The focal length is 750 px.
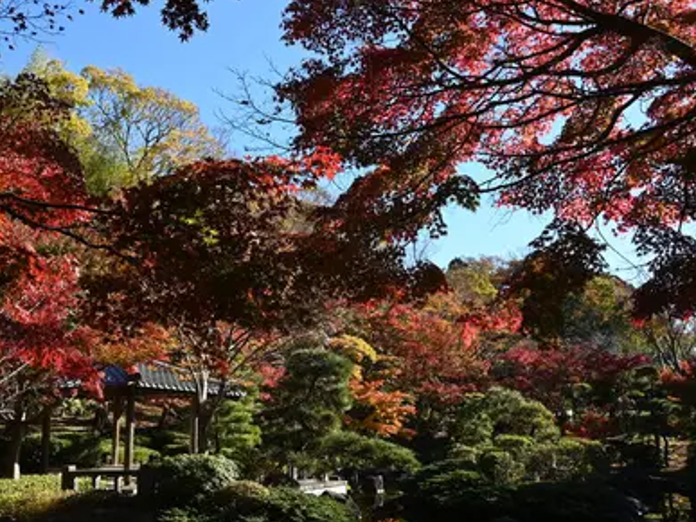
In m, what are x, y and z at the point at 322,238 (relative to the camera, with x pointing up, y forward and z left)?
(0.16, 5.31, 0.18)

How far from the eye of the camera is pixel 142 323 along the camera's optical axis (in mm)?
4927

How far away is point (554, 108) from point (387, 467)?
45.4 feet

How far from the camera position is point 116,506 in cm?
1014

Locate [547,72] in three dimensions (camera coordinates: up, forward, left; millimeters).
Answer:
(1147, 4782, -1214)

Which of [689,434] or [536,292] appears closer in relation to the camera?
[536,292]

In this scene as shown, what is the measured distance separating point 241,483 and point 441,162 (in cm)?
656

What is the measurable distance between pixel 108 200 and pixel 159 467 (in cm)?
726

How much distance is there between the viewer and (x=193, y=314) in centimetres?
459

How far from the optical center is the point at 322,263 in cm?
503

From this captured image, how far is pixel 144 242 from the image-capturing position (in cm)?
415

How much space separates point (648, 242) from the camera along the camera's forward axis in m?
5.18

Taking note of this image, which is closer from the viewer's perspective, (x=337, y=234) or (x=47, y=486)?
(x=337, y=234)

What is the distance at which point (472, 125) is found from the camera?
618cm

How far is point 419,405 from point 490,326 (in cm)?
1776

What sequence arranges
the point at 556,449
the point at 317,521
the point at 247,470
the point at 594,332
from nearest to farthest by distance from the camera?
the point at 317,521 → the point at 247,470 → the point at 556,449 → the point at 594,332

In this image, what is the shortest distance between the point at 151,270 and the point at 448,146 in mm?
2719

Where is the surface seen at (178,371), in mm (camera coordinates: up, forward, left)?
(-2187, 14627, 3341)

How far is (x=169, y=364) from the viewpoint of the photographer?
14.4m

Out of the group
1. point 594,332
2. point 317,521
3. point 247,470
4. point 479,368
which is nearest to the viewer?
point 317,521

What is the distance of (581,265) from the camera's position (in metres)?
5.30

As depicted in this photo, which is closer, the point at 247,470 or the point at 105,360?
the point at 105,360

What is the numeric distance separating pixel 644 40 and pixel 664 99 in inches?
57.3
